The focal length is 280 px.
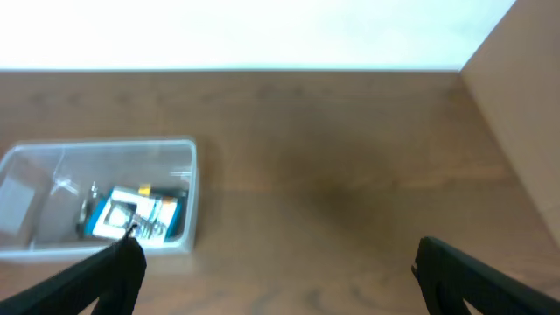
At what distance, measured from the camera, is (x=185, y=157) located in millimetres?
529

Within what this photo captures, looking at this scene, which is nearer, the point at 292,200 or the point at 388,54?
the point at 292,200

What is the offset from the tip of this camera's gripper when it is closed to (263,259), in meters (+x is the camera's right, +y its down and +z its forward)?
(-0.023, 0.145, 0.398)

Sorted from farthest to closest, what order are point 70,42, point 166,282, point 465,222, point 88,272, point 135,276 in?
point 70,42
point 465,222
point 166,282
point 135,276
point 88,272

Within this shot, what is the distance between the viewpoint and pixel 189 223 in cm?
42.2

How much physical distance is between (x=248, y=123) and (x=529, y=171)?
60.1cm

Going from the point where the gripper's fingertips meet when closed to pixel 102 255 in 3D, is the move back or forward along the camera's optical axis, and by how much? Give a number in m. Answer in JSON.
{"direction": "back", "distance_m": 0.020}

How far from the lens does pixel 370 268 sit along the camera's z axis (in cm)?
49.1

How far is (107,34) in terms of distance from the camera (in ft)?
2.085

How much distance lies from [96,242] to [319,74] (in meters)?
0.617

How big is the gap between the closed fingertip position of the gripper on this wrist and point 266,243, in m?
0.430

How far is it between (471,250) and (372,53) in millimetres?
489

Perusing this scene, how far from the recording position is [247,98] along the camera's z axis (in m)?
0.690

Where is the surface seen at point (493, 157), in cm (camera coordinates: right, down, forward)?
(47.9, 0.4, 62.4)

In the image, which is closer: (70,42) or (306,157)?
(306,157)

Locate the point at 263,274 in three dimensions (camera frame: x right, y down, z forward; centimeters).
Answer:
(-2.3, 20.0, 48.0)

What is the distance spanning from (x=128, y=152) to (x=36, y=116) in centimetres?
31.9

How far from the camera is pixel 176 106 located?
2.199 ft

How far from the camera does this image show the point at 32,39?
2.106 feet

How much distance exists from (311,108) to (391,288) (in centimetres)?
40.9

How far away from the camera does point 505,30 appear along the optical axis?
0.634 meters

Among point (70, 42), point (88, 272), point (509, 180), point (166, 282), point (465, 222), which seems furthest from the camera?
point (70, 42)

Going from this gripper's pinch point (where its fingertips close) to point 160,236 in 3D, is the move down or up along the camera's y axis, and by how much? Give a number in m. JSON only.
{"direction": "down", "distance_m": 0.098}

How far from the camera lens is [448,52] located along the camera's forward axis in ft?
2.363

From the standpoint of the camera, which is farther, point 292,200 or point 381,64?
point 381,64

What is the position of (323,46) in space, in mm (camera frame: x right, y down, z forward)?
(112, -267, 692)

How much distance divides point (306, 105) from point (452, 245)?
416mm
